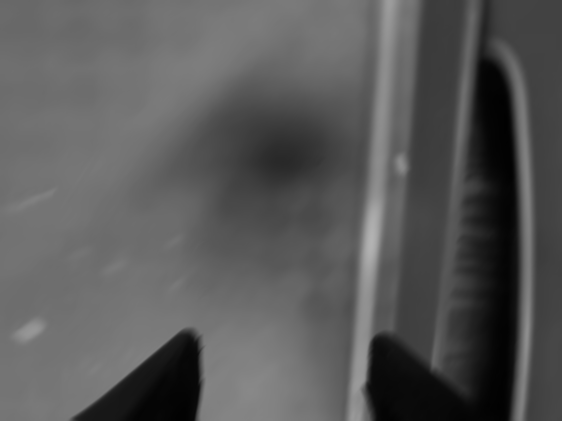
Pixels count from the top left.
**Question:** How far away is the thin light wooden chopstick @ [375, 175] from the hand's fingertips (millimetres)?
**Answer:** Estimated at 74mm.

